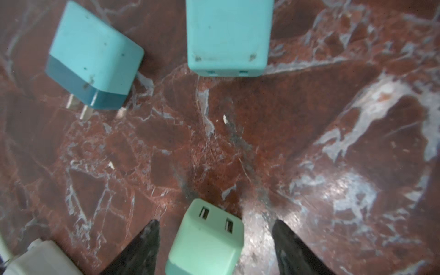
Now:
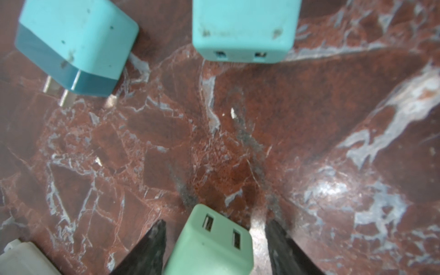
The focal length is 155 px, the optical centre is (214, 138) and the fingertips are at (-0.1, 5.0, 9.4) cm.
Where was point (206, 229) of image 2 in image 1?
[203, 218]
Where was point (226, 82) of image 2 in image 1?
[218, 93]
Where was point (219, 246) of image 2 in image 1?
[214, 230]
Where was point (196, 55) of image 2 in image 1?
[192, 72]
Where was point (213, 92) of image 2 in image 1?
[207, 102]
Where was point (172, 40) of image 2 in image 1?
[172, 60]
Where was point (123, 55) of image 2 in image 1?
[131, 75]
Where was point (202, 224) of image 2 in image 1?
[199, 214]
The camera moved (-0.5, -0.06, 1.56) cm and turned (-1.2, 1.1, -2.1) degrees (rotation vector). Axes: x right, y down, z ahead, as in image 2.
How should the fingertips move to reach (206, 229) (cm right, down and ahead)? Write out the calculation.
In image 1: (203, 218)
Lens distortion: small
Corrected for the turn = (203, 218) rotated by (1.2, -1.1, 2.1) degrees = (197, 214)
Disparity in y = 214 - 229 = -15 px
Pixels from centre = 214 - 138 = 76 px
Depth = (focal length × move down - pixels from centre × move ahead) / disparity = (155 × (-0.06) - 76 × 1.56) / (-15) = (-9.3 - 118.56) / (-15) = -127.86 / (-15) = 8.5 cm
Right of the camera ≈ -0.4 cm
Down from the camera ≈ 4.7 cm
Offset = (right, down, depth) - fingertips = (-0.4, 4.7, 8.5) - (-0.1, 5.0, 9.4) = (-0.3, -0.3, -0.9) cm
Between the fingers? yes
